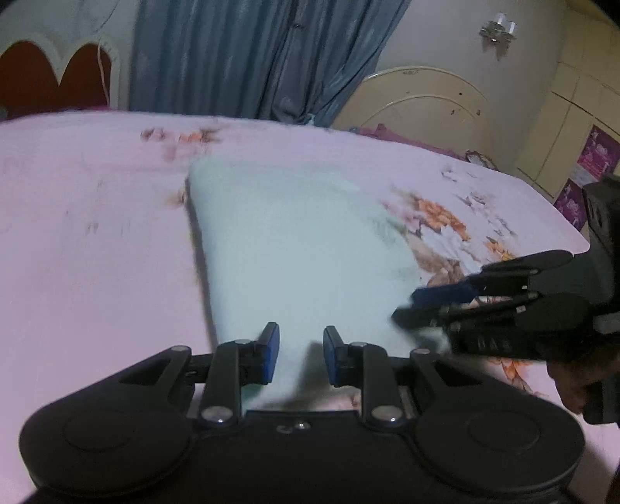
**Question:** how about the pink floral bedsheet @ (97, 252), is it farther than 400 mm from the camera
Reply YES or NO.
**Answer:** NO

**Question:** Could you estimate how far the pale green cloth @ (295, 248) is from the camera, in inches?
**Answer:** 9.1 in

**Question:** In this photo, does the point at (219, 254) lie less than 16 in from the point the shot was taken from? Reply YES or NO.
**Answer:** YES

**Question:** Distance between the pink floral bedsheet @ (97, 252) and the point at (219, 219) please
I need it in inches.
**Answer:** 4.6 in

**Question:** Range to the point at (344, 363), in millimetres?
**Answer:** 109 mm

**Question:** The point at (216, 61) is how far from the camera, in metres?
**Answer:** 1.112 m

